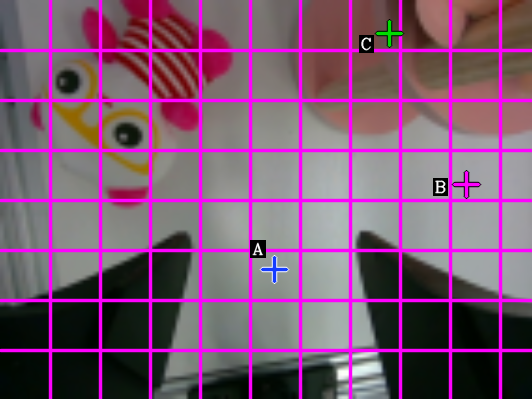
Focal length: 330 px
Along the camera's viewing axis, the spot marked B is 44.2 cm out.
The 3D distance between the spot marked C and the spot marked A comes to 29.0 cm.
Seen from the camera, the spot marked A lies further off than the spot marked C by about 21.5 cm.
